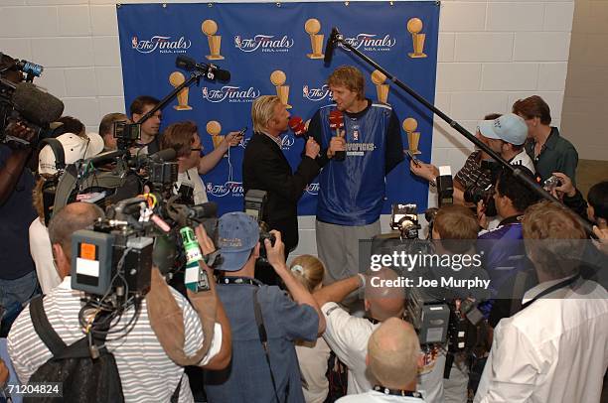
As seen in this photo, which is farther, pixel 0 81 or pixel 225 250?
pixel 0 81

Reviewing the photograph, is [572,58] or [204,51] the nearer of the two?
[204,51]

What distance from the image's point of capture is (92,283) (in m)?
1.49

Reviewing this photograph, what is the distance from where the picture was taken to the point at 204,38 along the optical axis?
4.35 meters

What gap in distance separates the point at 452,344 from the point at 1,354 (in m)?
1.79

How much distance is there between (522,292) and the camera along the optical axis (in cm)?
239

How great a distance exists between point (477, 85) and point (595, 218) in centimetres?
194

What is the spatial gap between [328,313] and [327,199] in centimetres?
201

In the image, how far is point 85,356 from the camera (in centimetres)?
168

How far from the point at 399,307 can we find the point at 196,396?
122 centimetres

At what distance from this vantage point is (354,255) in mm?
4312

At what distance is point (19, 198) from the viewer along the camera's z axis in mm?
3105

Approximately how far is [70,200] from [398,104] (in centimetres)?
279

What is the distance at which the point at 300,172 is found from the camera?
3.86 metres

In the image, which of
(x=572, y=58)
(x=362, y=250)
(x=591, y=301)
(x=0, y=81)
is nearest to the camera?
(x=591, y=301)

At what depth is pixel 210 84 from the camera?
14.6ft

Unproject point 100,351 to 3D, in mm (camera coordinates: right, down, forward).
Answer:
(-606, 449, 1695)

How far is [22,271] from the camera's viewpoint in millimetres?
3152

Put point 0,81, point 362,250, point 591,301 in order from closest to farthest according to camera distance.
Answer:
point 591,301
point 0,81
point 362,250

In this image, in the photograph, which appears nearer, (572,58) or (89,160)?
(89,160)

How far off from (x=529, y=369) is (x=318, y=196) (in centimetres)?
266

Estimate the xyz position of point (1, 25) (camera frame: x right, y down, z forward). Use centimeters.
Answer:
(-230, -134, 432)

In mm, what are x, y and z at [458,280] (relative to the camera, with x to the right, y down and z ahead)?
(681, 348, 2506)
